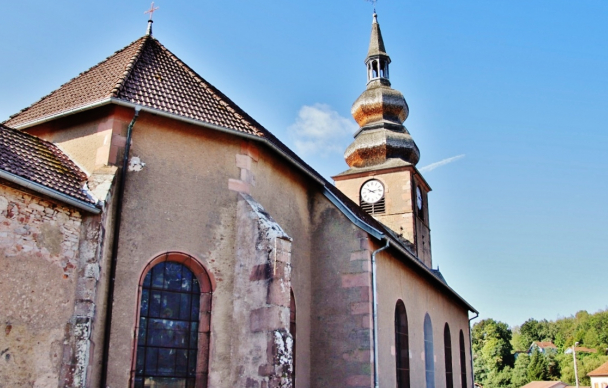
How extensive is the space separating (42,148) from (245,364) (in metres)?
4.86

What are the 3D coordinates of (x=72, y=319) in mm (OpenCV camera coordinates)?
(-3199, 1735, 8121)

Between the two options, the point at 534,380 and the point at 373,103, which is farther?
the point at 534,380

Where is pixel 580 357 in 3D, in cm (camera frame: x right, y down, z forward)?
(3224, 1908, 7074)

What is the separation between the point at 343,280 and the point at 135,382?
5.31m

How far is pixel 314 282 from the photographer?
13111 mm

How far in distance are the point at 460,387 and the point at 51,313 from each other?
17.4 m

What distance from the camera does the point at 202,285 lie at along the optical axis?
9920mm

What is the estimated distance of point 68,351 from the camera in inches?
313

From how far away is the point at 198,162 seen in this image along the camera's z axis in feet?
34.4

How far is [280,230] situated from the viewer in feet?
33.5

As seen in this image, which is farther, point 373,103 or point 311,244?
point 373,103

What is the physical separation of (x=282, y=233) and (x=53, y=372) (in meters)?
4.14

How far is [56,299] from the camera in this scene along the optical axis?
8044 millimetres

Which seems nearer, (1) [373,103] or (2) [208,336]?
(2) [208,336]

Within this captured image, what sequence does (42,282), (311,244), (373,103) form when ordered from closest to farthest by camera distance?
(42,282) → (311,244) → (373,103)

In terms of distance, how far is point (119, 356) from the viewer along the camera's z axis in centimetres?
873

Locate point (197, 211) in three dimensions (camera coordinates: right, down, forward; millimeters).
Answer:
(-1833, 301, 10189)

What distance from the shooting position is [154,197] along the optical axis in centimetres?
974

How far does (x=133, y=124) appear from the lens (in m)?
9.93

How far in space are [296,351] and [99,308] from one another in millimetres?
4730

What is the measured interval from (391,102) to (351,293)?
14295mm

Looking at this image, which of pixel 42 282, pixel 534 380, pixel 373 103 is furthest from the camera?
pixel 534 380
